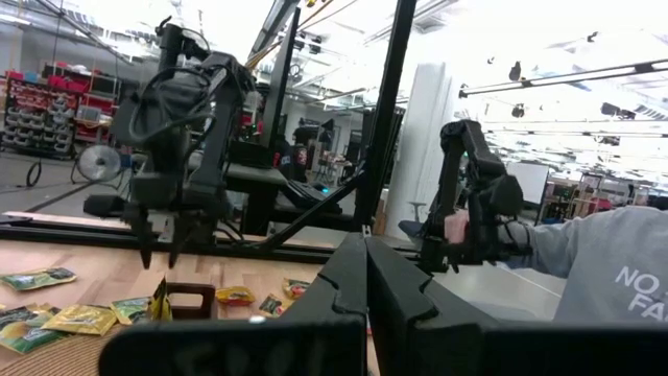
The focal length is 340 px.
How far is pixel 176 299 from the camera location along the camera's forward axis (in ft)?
1.61

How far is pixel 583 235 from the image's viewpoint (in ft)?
1.97

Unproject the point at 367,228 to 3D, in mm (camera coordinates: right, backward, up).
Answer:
(74, -803, -88)

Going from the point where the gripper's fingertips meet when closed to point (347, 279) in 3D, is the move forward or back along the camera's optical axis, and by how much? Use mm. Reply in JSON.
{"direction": "back", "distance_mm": 35}

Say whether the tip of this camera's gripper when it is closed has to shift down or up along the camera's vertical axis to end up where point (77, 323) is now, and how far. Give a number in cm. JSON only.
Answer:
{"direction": "down", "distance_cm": 14.0}

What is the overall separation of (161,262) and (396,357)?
0.66 meters

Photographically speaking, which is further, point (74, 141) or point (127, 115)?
point (74, 141)

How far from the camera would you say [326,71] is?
16.026ft

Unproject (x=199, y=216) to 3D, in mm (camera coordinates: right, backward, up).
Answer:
(-199, -489, -37)

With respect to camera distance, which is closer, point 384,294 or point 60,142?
point 384,294

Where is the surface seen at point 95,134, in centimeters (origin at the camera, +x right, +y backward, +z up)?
(-312.0, -432.5, 73.3)

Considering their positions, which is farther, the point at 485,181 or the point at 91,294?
the point at 485,181

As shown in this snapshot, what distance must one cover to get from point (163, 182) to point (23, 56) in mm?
5557

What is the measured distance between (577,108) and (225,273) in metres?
5.04

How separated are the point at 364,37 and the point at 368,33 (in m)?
0.07

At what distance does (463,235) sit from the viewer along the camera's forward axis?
67.9cm

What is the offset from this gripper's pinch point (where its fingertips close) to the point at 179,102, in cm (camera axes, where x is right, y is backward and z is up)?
(-24.4, -38.9, 15.0)

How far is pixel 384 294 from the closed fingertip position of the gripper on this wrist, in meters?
0.03

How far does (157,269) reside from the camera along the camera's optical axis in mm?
596

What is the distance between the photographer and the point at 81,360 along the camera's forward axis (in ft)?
1.17

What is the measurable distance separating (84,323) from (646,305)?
2.397 feet

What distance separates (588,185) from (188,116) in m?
5.36

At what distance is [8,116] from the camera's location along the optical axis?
4.00m

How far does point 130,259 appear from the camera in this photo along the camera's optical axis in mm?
612

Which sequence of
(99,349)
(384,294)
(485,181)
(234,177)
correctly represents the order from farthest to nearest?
(234,177) → (485,181) → (99,349) → (384,294)

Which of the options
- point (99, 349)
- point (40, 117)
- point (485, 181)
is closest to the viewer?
point (99, 349)

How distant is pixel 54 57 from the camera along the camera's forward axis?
14.060ft
